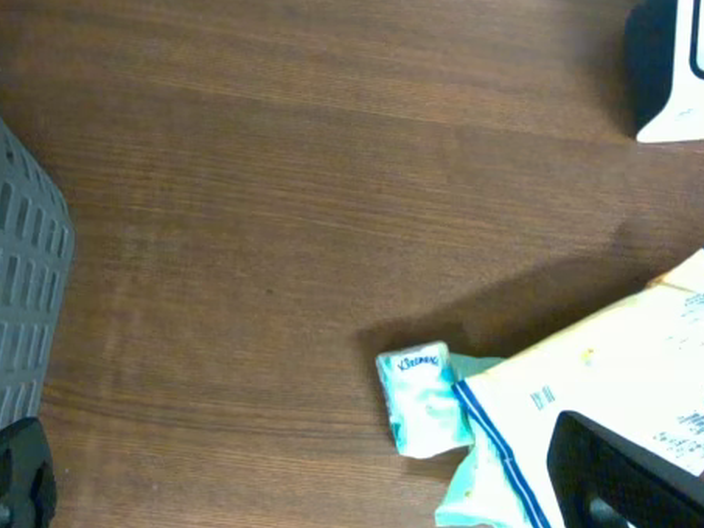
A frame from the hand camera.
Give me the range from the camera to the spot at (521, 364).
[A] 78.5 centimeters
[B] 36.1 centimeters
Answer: B
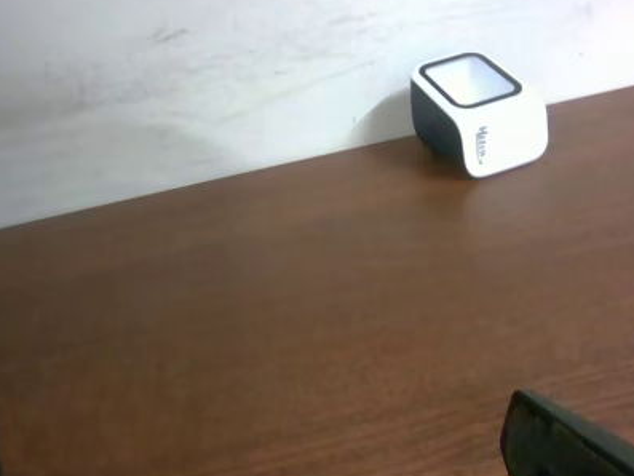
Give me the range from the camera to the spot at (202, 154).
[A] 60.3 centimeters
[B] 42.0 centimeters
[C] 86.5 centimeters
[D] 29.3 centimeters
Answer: A
